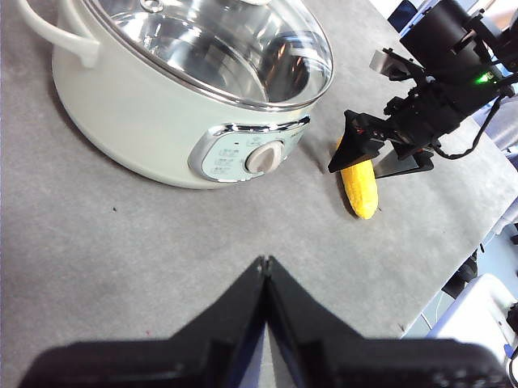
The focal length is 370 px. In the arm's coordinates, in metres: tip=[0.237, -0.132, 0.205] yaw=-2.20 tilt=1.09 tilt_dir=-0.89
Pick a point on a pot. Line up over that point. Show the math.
Pot: at (138, 113)
Spot straight below the gripper: (149, 381)
Gap right in the image ≈ -0.059 m
Gap up in the image ≈ 0.163 m
Image right, in the arm's axes = (cos(yaw), sin(yaw)) = (cos(-2.20), sin(-2.20)) = (-0.589, -0.808)
Image up, in the arm's axes = (-sin(yaw), cos(yaw)) = (0.808, -0.589)
Move = gap right × image right + gap up × image up = -0.059 × (-0.589, -0.808) + 0.163 × (0.808, -0.589) = (0.166, -0.048) m
Goal = tip + move = (0.237, -0.132) + (0.166, -0.048) = (0.403, -0.180) m
Length of the move = √(0.166² + (-0.048)²) = 0.173 m
Lined up before the move (within 0.02 m)? 0.173 ≥ 0.02, so no
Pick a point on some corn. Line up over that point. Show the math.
Corn: at (358, 186)
Spot straight below the gripper: (149, 381)
Gap right in the image ≈ 0.212 m
Gap up in the image ≈ 0.239 m
Image right, in the arm's axes = (cos(yaw), sin(yaw)) = (cos(-2.20), sin(-2.20)) = (-0.589, -0.808)
Image up, in the arm's axes = (-sin(yaw), cos(yaw)) = (0.808, -0.589)
Move = gap right × image right + gap up × image up = 0.212 × (-0.589, -0.808) + 0.239 × (0.808, -0.589) = (0.068, -0.312) m
Goal = tip + move = (0.237, -0.132) + (0.068, -0.312) = (0.305, -0.444) m
Length of the move = √(0.068² + (-0.312)²) = 0.319 m
Lined up before the move (within 0.02 m)? 0.319 ≥ 0.02, so no
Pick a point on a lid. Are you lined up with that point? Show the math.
Lid: at (227, 48)
Spot straight below the gripper: (149, 381)
Gap right in the image ≈ 0.012 m
Gap up in the image ≈ 0.352 m
Image right, in the arm's axes = (cos(yaw), sin(yaw)) = (cos(-2.20), sin(-2.20)) = (-0.589, -0.808)
Image up, in the arm's axes = (-sin(yaw), cos(yaw)) = (0.808, -0.589)
Move = gap right × image right + gap up × image up = 0.012 × (-0.589, -0.808) + 0.352 × (0.808, -0.589) = (0.277, -0.217) m
Goal = tip + move = (0.237, -0.132) + (0.277, -0.217) = (0.514, -0.349) m
Length of the move = √(0.277² + (-0.217)²) = 0.352 m
Lined up (within 0.02 m)? 0.352 ≥ 0.02, so no
